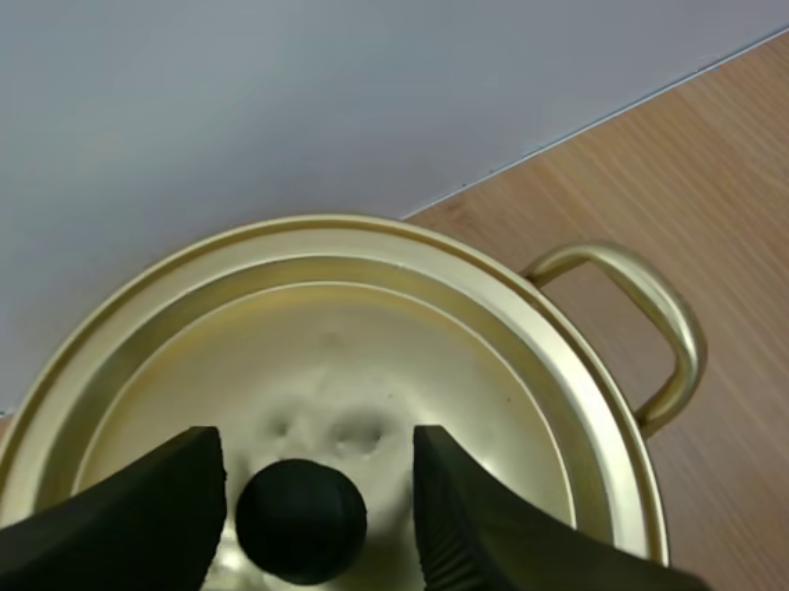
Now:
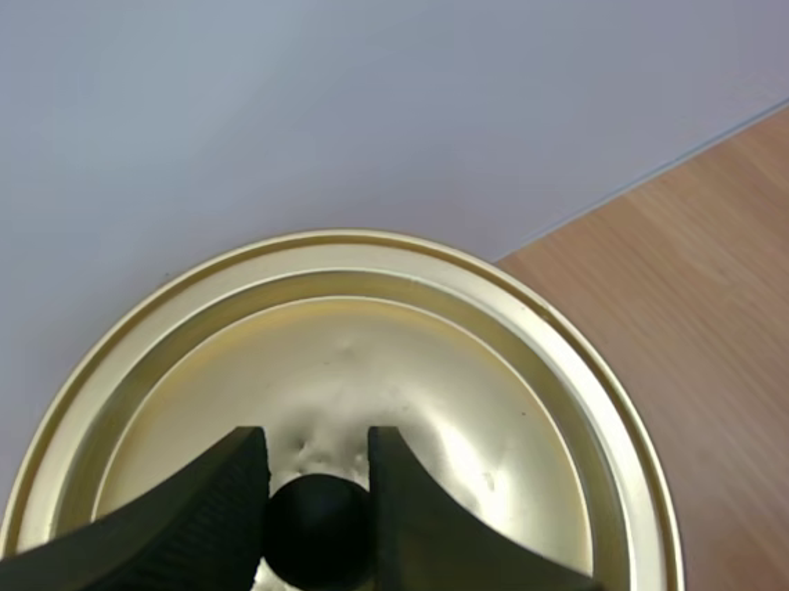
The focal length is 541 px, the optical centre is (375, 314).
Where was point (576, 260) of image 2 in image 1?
[614, 168]
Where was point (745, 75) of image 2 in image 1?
out of view
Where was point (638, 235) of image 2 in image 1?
[692, 139]
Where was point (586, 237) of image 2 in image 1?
[627, 139]
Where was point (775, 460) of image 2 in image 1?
out of view
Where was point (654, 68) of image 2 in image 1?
out of view
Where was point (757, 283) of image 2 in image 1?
out of view
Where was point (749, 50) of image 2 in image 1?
out of view
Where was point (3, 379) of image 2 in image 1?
out of view
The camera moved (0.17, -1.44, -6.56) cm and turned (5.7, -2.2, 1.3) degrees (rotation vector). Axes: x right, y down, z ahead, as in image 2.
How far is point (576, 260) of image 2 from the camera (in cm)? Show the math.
Match in image 1: (614, 168)
Lens distortion: small
With the camera's turn undone = (614, 168) rotated by (-5.7, 2.2, -1.3) degrees = (631, 217)
Shift in x = 631 − 576 = 55 px
Pixels from centre = 631 − 375 = 256 px
Depth = (focal length × move right − pixels from centre × move ahead) / shift = (541 × 0.17 − 256 × (-6.56)) / 55 = (91.97 − (-1679.36)) / 55 = 1771.33 / 55 = 32.2 cm
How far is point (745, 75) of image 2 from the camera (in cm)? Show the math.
Match in image 1: out of view, so can't triangulate
Depth by eye ≈ 35.6 cm
